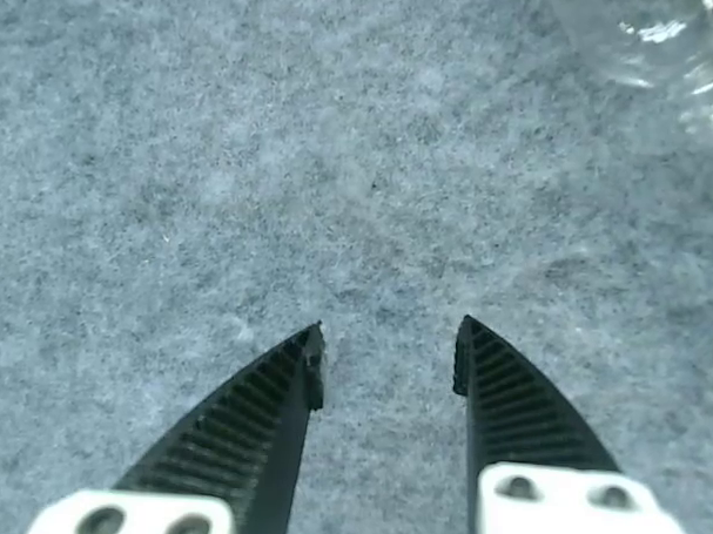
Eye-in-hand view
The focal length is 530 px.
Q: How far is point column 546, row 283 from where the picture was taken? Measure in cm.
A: The image puts point column 546, row 283 at a depth of 13.5 cm.
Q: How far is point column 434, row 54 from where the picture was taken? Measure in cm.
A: The image puts point column 434, row 54 at a depth of 14.0 cm.
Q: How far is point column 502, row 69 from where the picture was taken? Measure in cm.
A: The image puts point column 502, row 69 at a depth of 13.7 cm.
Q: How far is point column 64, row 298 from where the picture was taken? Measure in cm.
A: The image puts point column 64, row 298 at a depth of 16.0 cm.
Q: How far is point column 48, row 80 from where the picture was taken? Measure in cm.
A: The image puts point column 48, row 80 at a depth of 16.0 cm.
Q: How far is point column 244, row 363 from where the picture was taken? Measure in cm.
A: The image puts point column 244, row 363 at a depth of 14.9 cm.
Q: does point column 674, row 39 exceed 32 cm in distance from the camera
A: No
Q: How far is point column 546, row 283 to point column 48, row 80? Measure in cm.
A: The distance separating point column 546, row 283 and point column 48, row 80 is roughly 15.6 cm.
